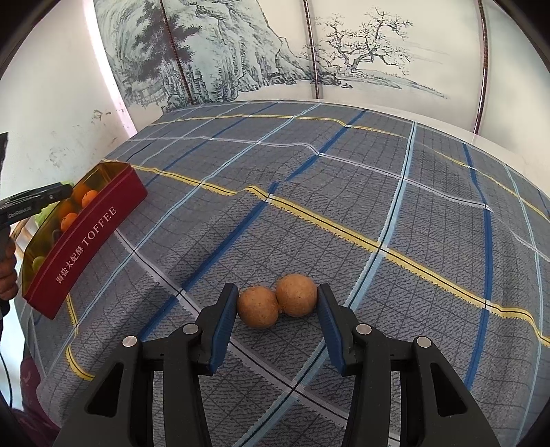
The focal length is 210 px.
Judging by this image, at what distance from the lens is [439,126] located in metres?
0.294

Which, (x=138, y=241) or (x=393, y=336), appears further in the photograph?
(x=138, y=241)

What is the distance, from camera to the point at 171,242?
0.181 m

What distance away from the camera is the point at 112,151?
0.503 meters

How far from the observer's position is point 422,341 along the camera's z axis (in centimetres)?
6.3

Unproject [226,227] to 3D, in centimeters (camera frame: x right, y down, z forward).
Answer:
(-4.1, -0.4, 17.4)

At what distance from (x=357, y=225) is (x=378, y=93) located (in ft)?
1.681

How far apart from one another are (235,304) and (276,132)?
0.276 meters

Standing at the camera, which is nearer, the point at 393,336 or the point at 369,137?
the point at 393,336

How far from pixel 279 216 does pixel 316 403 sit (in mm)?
144

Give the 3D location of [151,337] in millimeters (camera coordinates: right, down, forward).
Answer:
(-91, 76, 121)

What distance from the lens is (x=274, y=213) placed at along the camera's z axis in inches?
7.22

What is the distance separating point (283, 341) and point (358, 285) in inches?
2.35

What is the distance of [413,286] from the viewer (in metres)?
0.119

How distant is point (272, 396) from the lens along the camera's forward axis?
0.300 ft

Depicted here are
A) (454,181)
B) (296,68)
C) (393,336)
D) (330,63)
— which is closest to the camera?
(393,336)

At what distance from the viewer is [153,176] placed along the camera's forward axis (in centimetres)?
28.2
